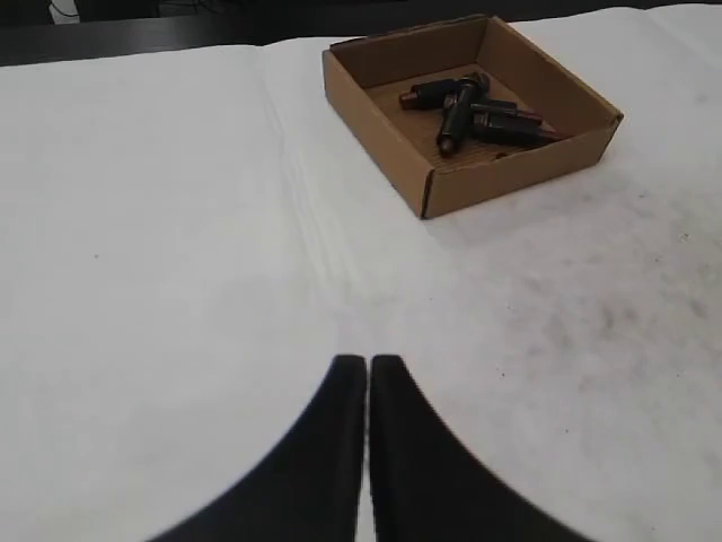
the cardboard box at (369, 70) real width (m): 0.16
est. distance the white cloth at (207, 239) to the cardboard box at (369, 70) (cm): 20
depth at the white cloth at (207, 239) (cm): 33
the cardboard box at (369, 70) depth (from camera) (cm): 43
